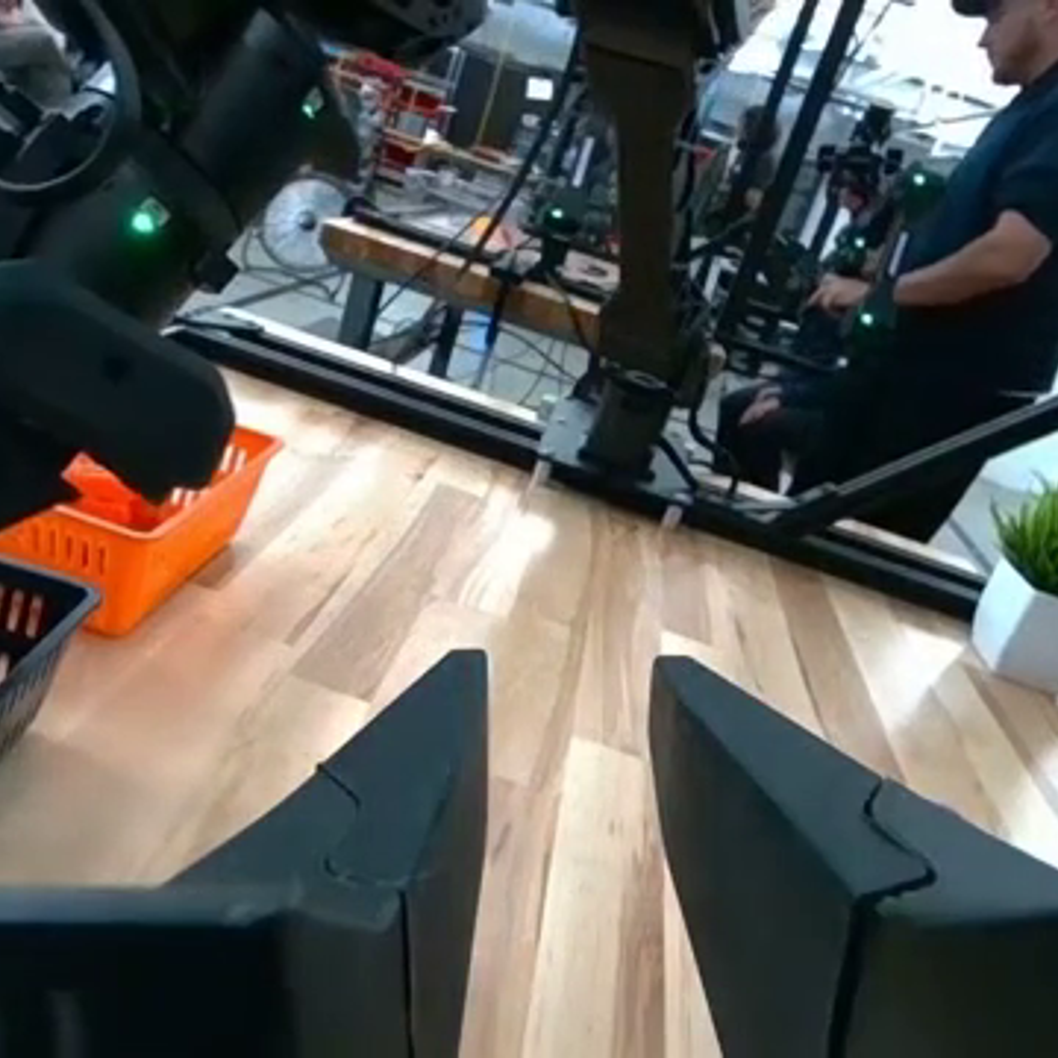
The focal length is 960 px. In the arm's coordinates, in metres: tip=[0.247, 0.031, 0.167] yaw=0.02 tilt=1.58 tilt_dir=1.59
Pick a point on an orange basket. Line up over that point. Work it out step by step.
Orange basket: pixel (136, 562)
Going straight down, the gripper lands: below the image
Error right in the image ≈ -0.126 m
Error up in the image ≈ 0.256 m
Image right, in the arm's axes = (cos(yaw), sin(yaw)) = (cos(0.02), sin(0.02)) = (1.000, 0.020)
Image up, in the arm's axes = (-sin(yaw), cos(yaw)) = (-0.020, 1.000)
Move = error right × image right + error up × image up = -0.126 × (1.000, 0.020) + 0.256 × (-0.020, 1.000) = (-0.131, 0.253) m
Goal = tip + move = (0.247, 0.031) + (-0.131, 0.253) = (0.116, 0.284) m
Length of the move = √((-0.131)² + 0.253²) = 0.285 m
Lined up before the move (within 0.02 m)? 0.285 ≥ 0.02, so no
